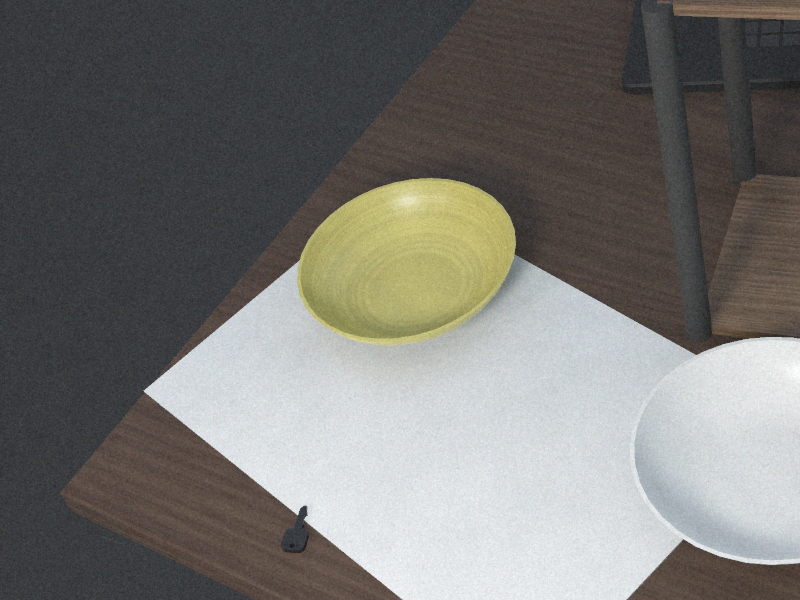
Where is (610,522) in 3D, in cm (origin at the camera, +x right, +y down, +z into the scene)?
(14.4, 15.3, 100.9)

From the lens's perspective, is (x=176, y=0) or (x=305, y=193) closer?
(x=305, y=193)

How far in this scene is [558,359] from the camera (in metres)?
1.117

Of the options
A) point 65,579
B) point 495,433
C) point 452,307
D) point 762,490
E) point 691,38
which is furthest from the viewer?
point 65,579

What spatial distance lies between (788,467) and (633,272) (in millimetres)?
225

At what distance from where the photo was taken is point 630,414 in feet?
3.499

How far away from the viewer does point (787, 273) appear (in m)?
1.112

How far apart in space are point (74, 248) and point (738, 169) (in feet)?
5.231

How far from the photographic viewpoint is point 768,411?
1.033 m

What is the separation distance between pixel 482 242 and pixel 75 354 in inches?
51.47

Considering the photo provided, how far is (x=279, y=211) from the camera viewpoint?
8.137ft

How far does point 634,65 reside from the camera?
131.2cm

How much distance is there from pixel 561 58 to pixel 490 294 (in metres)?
0.334

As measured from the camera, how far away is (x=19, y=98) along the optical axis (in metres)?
2.886

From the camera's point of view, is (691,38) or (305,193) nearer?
(691,38)

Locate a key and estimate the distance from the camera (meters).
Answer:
[296, 535], 1.058 meters

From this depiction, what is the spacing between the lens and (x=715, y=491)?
3.284 ft

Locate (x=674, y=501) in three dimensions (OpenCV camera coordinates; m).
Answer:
(0.185, 0.135, 0.988)
